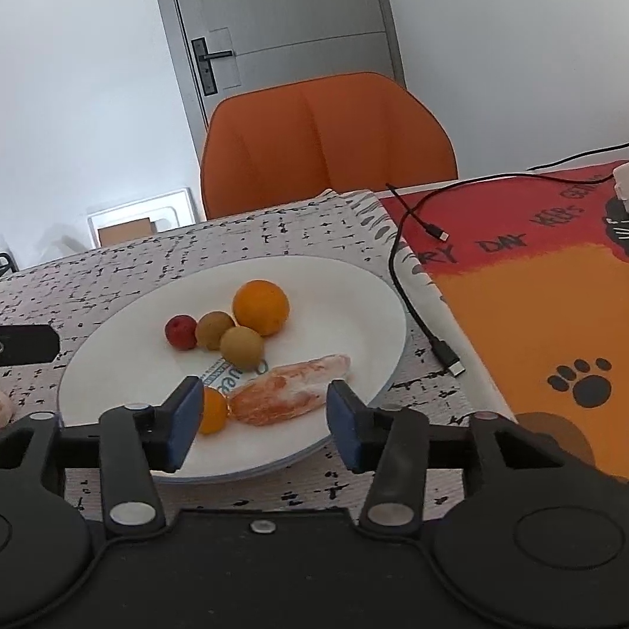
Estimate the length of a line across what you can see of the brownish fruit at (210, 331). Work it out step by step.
Physical span ≈ 2.8 cm
Edge pixels: (201, 346), (223, 312)
Span in the image = sqrt((223 - 201)^2 + (346 - 312)^2) = 40 px
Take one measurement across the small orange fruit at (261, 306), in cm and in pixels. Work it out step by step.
Physical span ≈ 3.7 cm
Edge pixels: (236, 293), (286, 319)
Span in the image = sqrt((286 - 236)^2 + (319 - 293)^2) = 56 px
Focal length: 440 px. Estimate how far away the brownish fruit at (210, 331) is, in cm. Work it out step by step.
Distance from the camera = focal length * physical span / span in the image = 440 * 2.8 / 40 = 30.8 cm
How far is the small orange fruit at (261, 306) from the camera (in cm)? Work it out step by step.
Distance from the camera = focal length * physical span / span in the image = 440 * 3.7 / 56 = 29.1 cm
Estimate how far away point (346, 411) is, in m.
0.10
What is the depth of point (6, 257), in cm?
181.9
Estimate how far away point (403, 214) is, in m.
0.45
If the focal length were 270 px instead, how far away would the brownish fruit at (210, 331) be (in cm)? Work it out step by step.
Distance from the camera = focal length * physical span / span in the image = 270 * 2.8 / 40 = 18.9 cm
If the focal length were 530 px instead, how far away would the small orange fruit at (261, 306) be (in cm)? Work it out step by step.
Distance from the camera = focal length * physical span / span in the image = 530 * 3.7 / 56 = 35.0 cm
